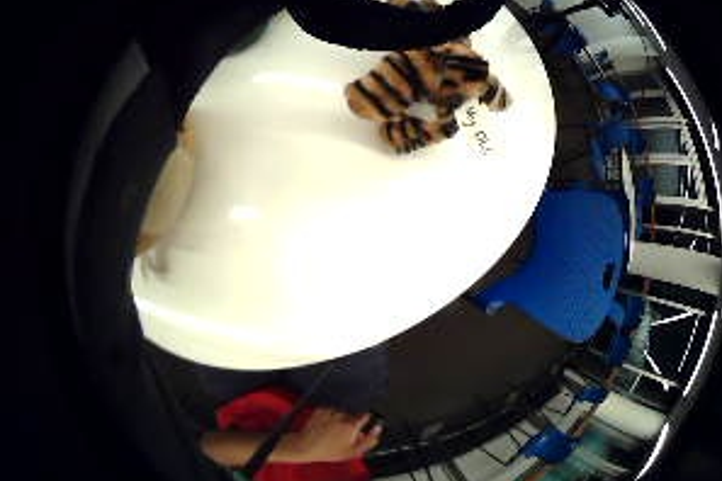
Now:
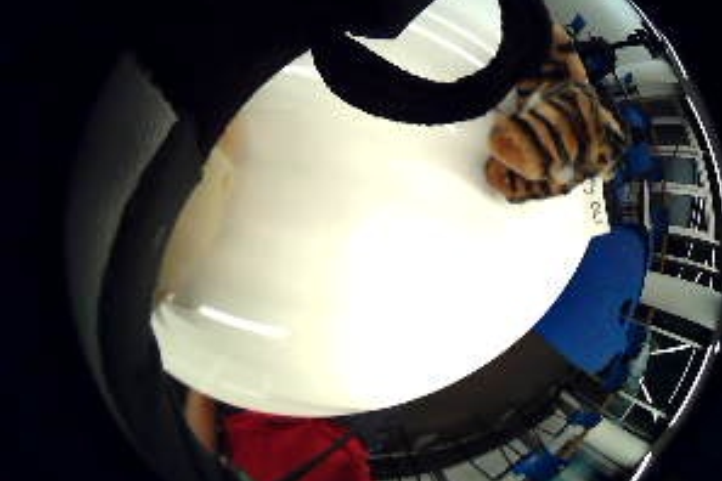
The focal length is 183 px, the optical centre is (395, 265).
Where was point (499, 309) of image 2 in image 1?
[419, 259]
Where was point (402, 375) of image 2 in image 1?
[327, 323]
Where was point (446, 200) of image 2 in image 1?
[340, 163]
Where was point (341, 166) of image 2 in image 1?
[257, 154]
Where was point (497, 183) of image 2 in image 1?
[385, 140]
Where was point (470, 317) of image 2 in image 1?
[385, 265]
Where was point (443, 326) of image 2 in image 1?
[357, 274]
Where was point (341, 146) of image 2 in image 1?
[257, 141]
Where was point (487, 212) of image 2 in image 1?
[385, 168]
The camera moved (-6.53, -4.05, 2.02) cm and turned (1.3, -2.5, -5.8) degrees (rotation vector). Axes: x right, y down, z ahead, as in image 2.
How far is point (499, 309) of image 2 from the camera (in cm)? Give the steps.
Same point in image 1: (419, 259)
Lens distortion: too large to triangulate
Depth ~ 15.3 cm
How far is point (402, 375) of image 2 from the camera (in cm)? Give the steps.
Same point in image 1: (327, 323)
Lens distortion: too large to triangulate
Depth ~ 13.6 cm
